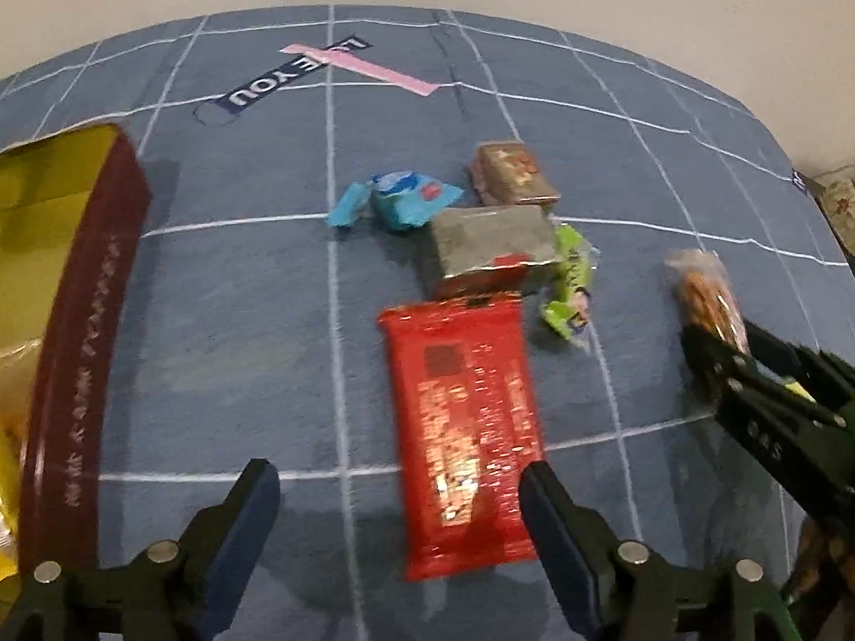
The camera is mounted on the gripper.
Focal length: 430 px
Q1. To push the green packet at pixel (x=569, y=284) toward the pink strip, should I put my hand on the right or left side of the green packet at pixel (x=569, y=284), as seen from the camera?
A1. Right.

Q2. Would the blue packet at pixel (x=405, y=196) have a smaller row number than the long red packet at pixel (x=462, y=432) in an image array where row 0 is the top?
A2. Yes.

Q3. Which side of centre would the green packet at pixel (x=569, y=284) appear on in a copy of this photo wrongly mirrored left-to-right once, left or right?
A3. Left.

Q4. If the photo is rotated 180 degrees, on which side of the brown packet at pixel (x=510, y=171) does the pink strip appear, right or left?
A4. Right.

